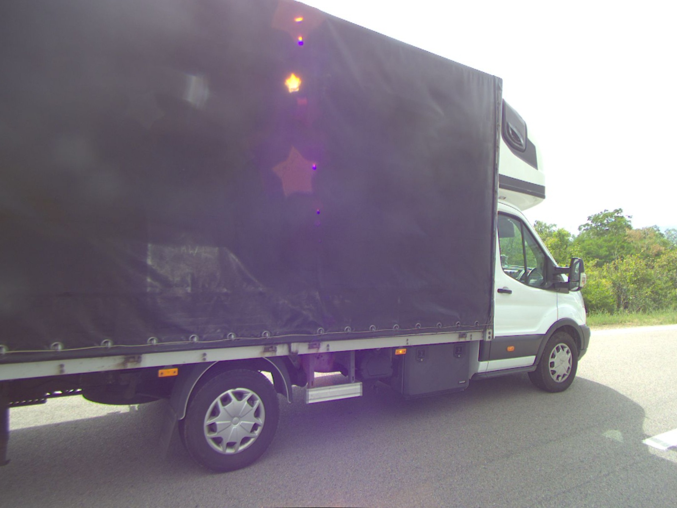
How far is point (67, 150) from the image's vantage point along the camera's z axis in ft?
7.17

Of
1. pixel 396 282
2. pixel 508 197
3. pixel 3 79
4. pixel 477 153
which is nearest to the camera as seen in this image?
pixel 3 79

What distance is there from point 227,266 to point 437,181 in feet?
6.25

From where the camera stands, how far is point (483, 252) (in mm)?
4972

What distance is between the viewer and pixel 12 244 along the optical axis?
2.01m

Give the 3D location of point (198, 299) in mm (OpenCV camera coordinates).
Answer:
(-865, 268, 2534)

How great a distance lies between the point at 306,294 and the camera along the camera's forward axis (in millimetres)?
2939

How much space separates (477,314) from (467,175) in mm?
1318

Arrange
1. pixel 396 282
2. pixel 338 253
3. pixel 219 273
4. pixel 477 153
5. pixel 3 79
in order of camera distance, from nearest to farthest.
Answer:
pixel 3 79 < pixel 219 273 < pixel 338 253 < pixel 396 282 < pixel 477 153

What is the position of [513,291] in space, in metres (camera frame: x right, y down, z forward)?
(1.89, 0.38, 4.56)

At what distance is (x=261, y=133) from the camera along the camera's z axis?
9.05 feet

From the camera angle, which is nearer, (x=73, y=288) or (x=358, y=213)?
(x=73, y=288)

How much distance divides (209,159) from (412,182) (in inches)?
65.9

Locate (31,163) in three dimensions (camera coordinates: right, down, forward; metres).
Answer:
(-1.56, -0.44, 2.07)

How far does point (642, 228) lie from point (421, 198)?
257 ft

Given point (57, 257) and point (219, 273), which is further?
point (219, 273)

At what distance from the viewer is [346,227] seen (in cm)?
315

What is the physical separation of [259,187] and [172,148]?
586mm

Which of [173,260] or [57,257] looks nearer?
[57,257]

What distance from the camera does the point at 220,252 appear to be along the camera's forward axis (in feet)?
8.63

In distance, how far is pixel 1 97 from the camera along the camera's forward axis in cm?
200

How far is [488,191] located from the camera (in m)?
4.34

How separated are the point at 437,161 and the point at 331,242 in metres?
1.21
